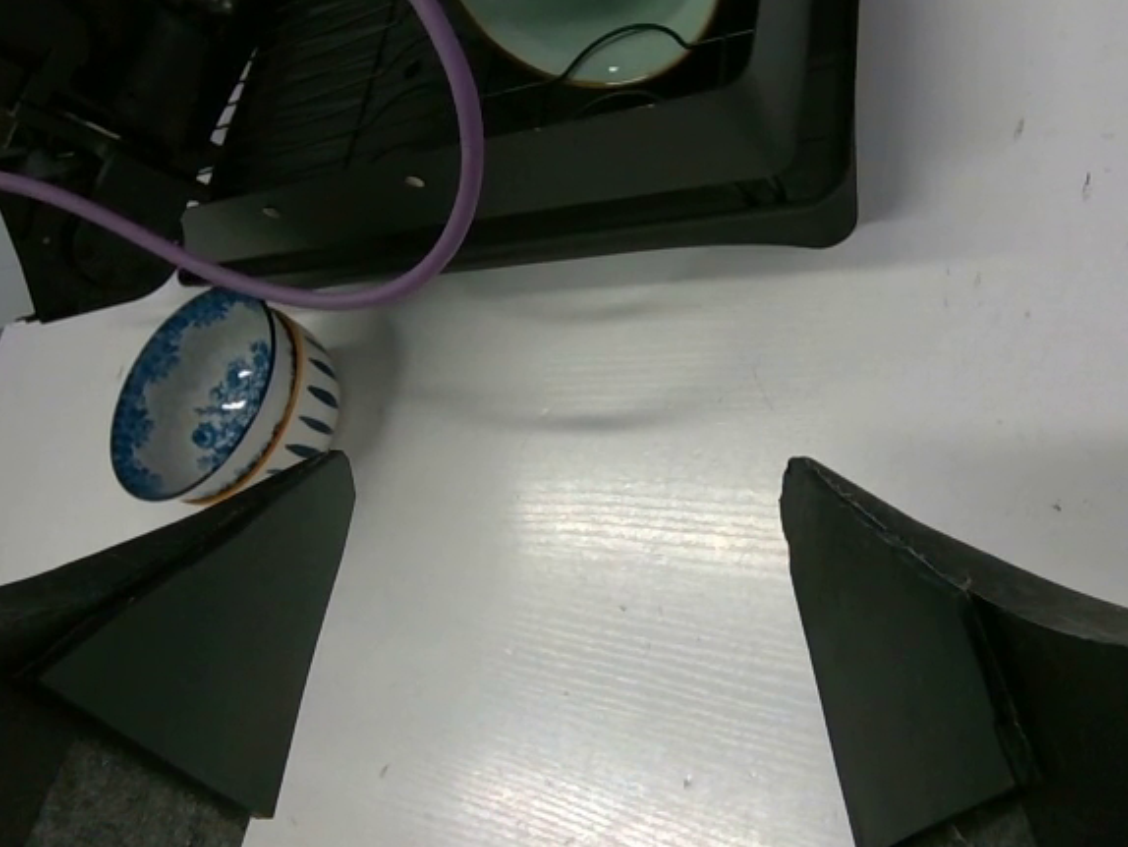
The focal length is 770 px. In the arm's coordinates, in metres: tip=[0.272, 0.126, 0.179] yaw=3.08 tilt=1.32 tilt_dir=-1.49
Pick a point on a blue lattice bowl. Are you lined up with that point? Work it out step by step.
Blue lattice bowl: at (209, 386)
Spot straight below the gripper: (811, 590)
Gap right in the image ≈ -0.324 m
Gap up in the image ≈ 0.131 m
Image right, in the arm's axes = (cos(yaw), sin(yaw)) = (cos(3.08), sin(3.08)) = (-0.998, 0.062)
Image up, in the arm's axes = (-sin(yaw), cos(yaw)) = (-0.062, -0.998)
Move = gap right × image right + gap up × image up = -0.324 × (-0.998, 0.062) + 0.131 × (-0.062, -0.998) = (0.315, -0.151) m
Target = tip + move = (0.272, 0.126) + (0.315, -0.151) = (0.587, -0.025) m
Length of the move = √(0.315² + (-0.151)²) = 0.349 m
Lined up (within 0.02 m)? 0.349 ≥ 0.02, so no
